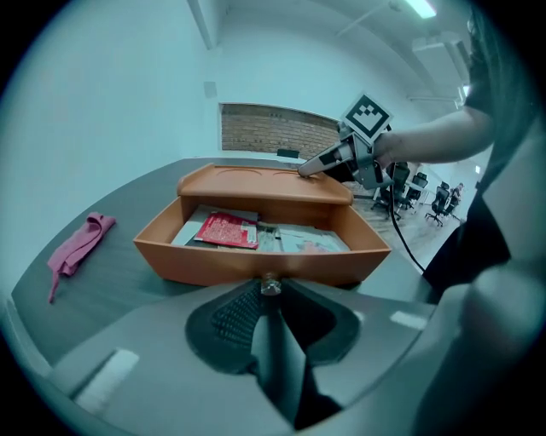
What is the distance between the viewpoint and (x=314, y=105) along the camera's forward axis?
141.5cm

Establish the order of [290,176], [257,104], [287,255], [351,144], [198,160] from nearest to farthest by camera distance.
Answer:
[287,255], [351,144], [290,176], [198,160], [257,104]

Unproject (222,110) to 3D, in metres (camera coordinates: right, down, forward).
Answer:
(-0.632, -1.419, 1.379)

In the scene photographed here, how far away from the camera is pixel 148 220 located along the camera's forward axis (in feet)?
0.643

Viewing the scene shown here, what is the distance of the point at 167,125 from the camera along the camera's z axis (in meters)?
0.595

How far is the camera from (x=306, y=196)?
16.4 cm

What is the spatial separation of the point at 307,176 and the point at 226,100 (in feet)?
5.875

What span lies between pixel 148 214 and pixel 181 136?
0.958 m

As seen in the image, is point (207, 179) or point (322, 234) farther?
point (207, 179)

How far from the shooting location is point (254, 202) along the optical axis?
0.194 metres

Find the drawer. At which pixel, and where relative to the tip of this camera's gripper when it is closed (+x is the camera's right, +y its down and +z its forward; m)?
[255, 261], offset (-0.020, -0.017, -0.008)

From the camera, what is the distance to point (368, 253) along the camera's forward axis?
106mm

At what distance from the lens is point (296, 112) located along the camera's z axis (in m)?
1.542

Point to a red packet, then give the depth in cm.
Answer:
(226, 229), 14.4 cm

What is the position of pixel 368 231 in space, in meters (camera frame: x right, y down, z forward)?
(0.114, 0.017, 0.127)

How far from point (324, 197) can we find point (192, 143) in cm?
134.6

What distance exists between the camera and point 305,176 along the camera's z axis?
0.803 ft

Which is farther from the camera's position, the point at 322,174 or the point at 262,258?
the point at 322,174

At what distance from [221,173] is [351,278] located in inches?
10.09

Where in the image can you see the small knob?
(270, 283)
